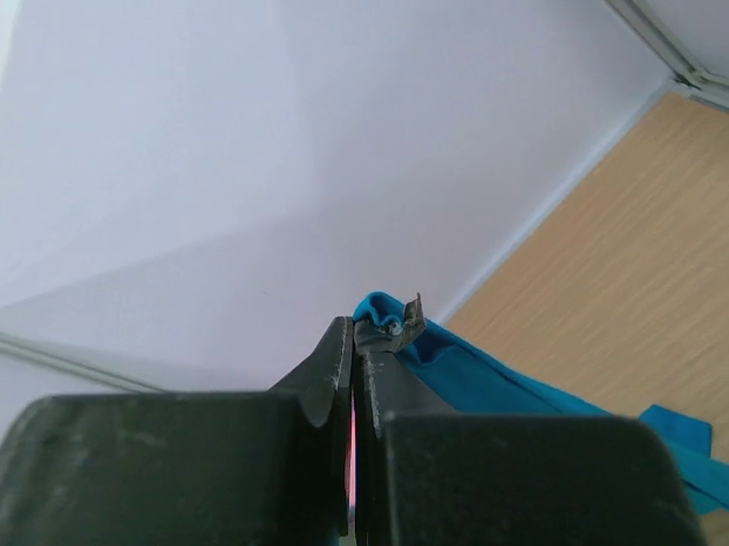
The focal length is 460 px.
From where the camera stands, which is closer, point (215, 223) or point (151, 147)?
point (151, 147)

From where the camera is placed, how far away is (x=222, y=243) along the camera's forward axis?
901 mm

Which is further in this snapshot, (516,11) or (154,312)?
(154,312)

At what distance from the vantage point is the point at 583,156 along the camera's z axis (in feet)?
2.87

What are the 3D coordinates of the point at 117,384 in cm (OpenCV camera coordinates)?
(-58.2, 26.4, 107.4)

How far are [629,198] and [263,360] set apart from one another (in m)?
0.84

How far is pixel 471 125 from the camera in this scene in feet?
2.69

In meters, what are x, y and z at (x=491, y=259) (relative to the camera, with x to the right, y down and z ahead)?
(0.274, -0.029, 0.991)

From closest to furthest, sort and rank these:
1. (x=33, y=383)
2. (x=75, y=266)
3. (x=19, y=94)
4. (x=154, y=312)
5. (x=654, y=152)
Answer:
(x=19, y=94), (x=654, y=152), (x=75, y=266), (x=154, y=312), (x=33, y=383)

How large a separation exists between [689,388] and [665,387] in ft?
0.10

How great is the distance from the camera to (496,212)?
926mm

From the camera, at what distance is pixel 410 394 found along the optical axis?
84 mm

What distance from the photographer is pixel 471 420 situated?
0.03 m

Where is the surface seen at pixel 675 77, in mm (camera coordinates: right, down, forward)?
(549, -344, 801)

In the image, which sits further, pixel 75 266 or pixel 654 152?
pixel 75 266

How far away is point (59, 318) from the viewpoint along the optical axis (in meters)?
0.96

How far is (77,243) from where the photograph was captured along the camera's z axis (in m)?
0.86

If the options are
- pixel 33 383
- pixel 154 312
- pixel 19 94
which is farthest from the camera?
pixel 33 383

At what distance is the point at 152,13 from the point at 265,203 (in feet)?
1.12

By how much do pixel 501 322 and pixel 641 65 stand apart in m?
0.52

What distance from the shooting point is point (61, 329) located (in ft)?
3.20

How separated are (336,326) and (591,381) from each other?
679 mm

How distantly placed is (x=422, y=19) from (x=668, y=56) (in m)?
0.43
